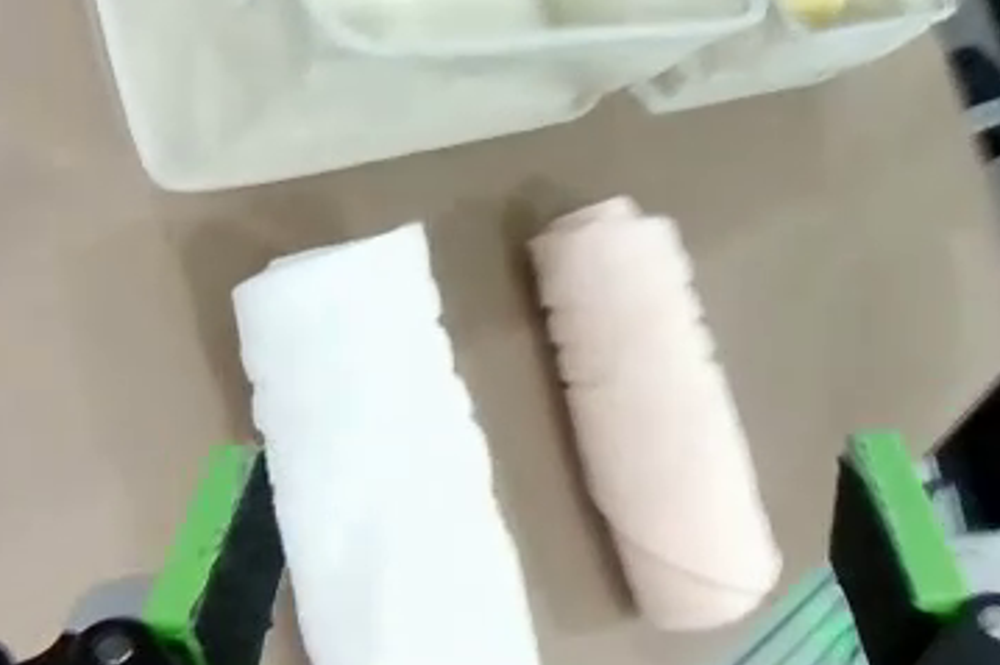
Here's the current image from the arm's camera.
Input: What's the real length of the cream towel roll near (x=658, y=429), longest dimension?
Output: 21.1 centimetres
Input: Which is more close to camera, the white towel near (x=396, y=543) or the cream towel roll near (x=658, y=429)?
Output: The white towel
Input: What's the minimum gripper opening that fits around the cream towel roll near (x=658, y=429)?
Output: 7.6 centimetres
Input: How far do you reckon the cream towel roll near (x=658, y=429) is from the white towel near (x=396, y=543)?
Output: 16.3 centimetres
